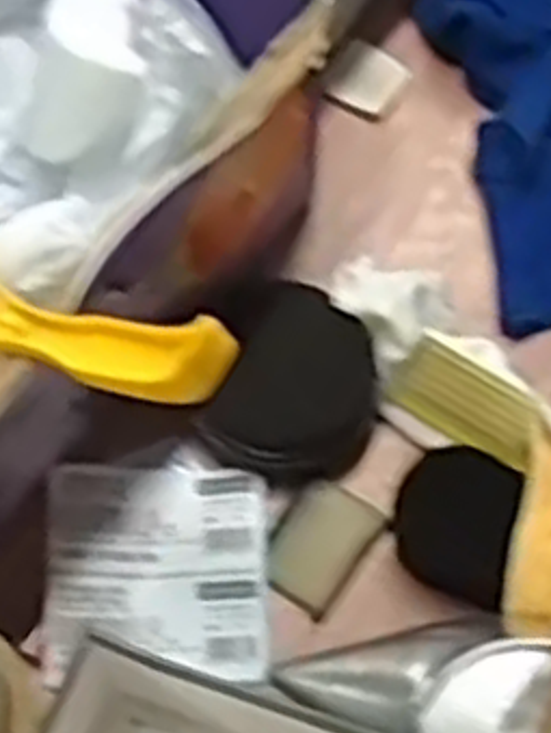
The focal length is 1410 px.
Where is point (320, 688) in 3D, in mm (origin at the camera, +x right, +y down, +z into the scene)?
(20, 139, 601)

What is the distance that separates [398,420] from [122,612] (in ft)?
0.54

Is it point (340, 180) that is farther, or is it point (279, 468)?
point (340, 180)

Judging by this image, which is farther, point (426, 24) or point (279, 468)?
point (426, 24)

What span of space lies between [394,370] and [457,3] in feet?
0.70

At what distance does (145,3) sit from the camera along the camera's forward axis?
64.4 centimetres

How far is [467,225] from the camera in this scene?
2.438 ft

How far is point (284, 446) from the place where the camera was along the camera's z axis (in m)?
0.66

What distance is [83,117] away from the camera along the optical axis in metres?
0.63

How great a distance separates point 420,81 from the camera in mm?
784

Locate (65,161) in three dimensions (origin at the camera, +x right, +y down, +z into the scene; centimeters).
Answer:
(-9.3, -9.0, 65.1)

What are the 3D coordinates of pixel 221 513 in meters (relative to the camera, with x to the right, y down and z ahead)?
(-0.025, 0.069, 0.662)

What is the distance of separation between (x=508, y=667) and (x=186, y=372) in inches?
7.85

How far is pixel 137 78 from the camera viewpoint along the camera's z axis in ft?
1.98

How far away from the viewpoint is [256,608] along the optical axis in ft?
2.11

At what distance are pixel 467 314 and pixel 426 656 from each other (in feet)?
0.63

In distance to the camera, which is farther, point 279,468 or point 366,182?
point 366,182

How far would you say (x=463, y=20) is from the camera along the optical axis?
75.6 centimetres

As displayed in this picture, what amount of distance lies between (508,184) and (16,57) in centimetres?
25.3

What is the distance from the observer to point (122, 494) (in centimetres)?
66.0
